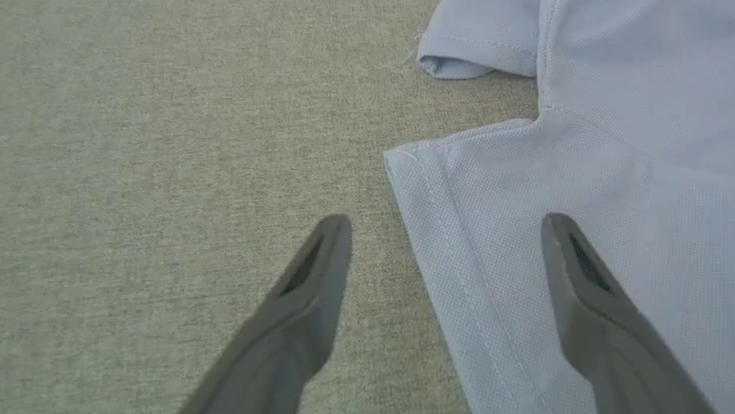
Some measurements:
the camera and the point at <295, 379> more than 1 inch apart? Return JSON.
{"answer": true}
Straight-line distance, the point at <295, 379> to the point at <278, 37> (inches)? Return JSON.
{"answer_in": 7.0}
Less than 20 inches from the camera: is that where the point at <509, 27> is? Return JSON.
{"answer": true}
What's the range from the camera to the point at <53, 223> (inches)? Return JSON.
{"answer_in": 7.2}
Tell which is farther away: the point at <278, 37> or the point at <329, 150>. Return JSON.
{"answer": "point at <278, 37>"}
